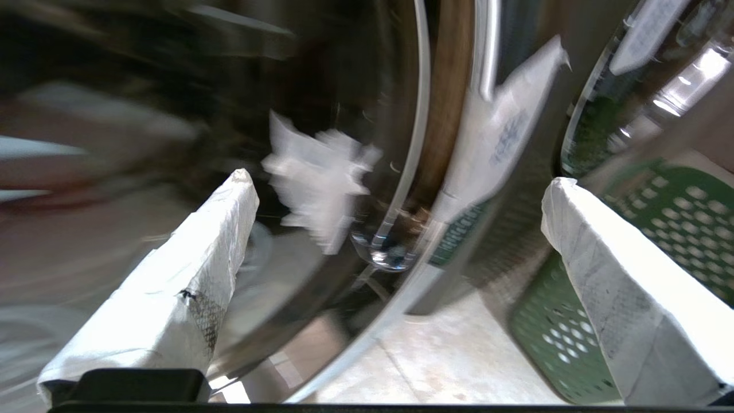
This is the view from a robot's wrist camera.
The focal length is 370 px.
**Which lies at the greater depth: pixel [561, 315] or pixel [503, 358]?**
Pixel [503, 358]

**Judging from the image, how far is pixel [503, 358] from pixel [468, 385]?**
95 mm

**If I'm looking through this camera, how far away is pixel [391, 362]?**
689 mm

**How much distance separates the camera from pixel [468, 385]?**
681 mm

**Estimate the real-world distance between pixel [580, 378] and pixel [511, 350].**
161 mm

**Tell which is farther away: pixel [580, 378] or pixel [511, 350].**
Pixel [511, 350]

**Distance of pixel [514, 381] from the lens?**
694 mm

